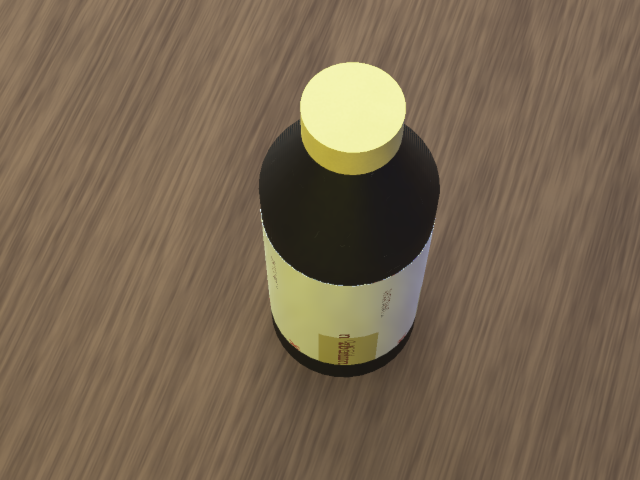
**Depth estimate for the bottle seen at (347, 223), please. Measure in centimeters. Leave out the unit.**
35.3

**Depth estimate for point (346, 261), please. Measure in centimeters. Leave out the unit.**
36.1

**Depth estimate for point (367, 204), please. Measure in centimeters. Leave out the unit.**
34.9

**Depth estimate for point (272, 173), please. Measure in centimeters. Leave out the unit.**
36.6

